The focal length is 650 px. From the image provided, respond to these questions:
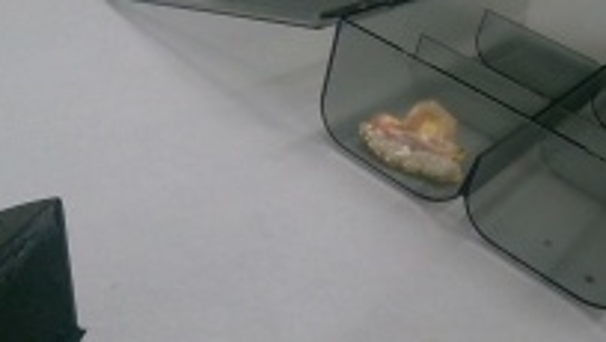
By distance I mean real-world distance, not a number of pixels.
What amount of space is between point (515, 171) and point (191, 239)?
0.10 metres

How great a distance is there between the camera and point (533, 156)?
18.8cm

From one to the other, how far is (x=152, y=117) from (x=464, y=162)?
107 millimetres

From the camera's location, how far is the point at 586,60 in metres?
0.33

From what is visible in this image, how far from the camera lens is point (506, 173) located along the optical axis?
0.645ft

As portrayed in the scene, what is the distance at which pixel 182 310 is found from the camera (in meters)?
0.16

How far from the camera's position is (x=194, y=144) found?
218 millimetres

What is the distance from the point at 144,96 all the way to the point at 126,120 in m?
0.02

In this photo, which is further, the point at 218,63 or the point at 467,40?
the point at 467,40

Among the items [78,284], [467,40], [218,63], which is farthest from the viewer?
[467,40]

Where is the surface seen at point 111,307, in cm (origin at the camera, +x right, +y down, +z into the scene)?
(-4.7, 3.4, 15.5)

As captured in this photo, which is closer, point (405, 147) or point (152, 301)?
point (152, 301)

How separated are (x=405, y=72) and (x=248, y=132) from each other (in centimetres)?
6.0

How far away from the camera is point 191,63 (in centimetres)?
26.2

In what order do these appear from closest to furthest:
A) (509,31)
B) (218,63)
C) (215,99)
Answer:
(215,99), (218,63), (509,31)

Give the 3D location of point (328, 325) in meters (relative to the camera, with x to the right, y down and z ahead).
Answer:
(0.007, 0.040, 0.165)

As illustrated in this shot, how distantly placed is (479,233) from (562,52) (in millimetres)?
167

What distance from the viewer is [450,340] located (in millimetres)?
169

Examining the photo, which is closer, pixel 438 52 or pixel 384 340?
pixel 384 340

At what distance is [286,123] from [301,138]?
0.035 feet

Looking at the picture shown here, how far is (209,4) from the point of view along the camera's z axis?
11.50 inches

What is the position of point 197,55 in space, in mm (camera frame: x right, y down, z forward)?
(-44, -48, 269)

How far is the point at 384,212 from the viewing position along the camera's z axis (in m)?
0.21
